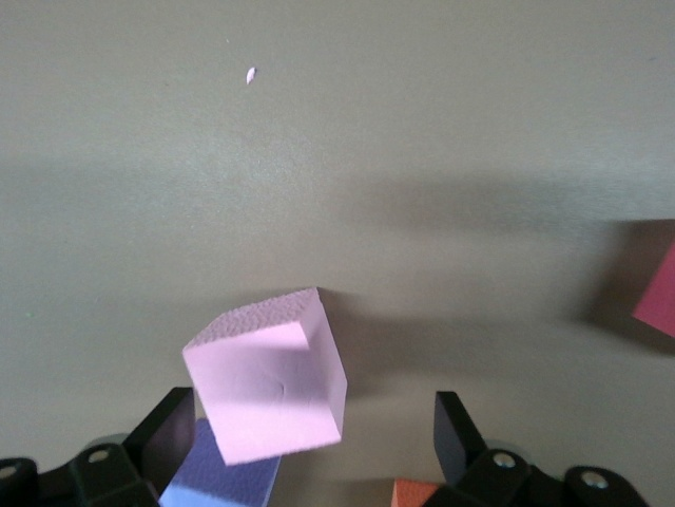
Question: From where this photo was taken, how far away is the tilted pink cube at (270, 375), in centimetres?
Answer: 18.7 centimetres.

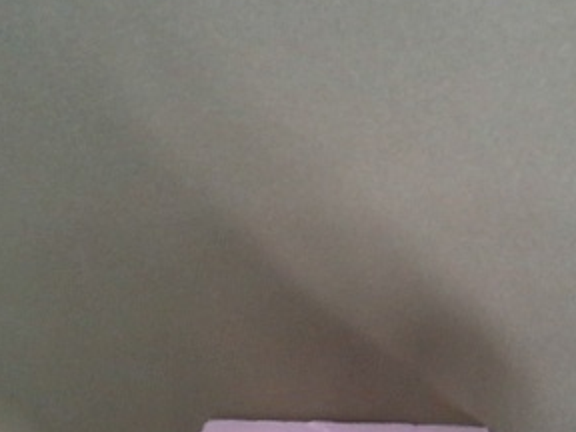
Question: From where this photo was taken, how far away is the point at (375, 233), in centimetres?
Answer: 15.3 centimetres.

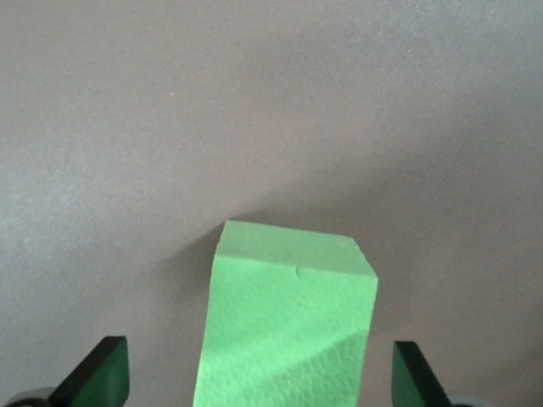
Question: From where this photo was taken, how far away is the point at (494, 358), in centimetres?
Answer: 22.8 centimetres.

